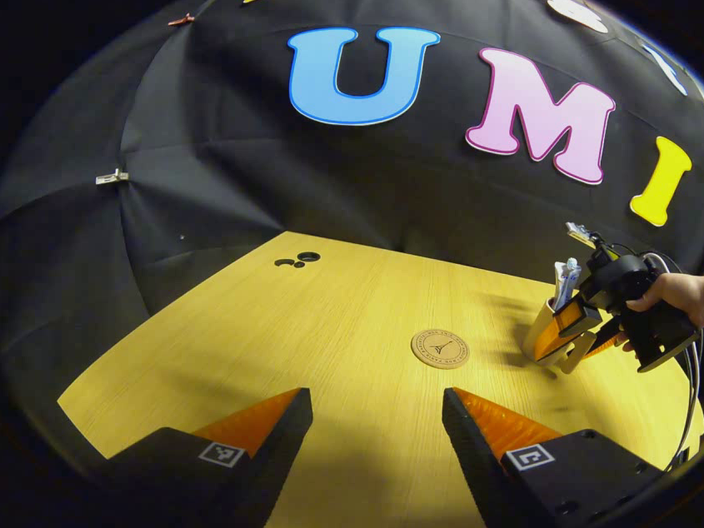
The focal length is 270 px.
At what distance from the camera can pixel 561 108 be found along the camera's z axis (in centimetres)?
33.6

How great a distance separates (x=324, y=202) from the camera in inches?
24.95

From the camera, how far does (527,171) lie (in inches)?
17.75

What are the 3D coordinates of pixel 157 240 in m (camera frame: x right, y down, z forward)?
(-0.512, -0.076, 0.559)

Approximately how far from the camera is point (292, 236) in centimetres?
72.5

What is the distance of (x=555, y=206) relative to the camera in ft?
1.545

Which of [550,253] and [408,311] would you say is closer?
[408,311]

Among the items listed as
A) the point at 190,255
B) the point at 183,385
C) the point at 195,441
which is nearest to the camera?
the point at 195,441

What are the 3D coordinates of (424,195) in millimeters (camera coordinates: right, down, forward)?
(157, -175, 558)

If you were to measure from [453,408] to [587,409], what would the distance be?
1.014ft

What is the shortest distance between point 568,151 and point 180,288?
1.024 meters

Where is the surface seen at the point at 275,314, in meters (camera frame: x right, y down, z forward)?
(-0.121, 0.087, 0.397)

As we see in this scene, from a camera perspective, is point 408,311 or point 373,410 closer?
point 373,410

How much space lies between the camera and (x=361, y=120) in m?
0.475

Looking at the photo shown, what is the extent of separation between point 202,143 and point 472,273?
787 mm

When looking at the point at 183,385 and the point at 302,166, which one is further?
the point at 302,166

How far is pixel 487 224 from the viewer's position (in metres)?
0.555

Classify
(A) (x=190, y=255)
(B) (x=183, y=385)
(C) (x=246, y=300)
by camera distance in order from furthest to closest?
(A) (x=190, y=255)
(C) (x=246, y=300)
(B) (x=183, y=385)

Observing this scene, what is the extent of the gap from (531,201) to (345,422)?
596 mm

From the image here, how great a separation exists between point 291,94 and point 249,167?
228mm

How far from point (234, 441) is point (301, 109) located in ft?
2.005

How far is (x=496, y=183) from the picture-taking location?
0.492m

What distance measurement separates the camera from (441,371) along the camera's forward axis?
1.010 ft
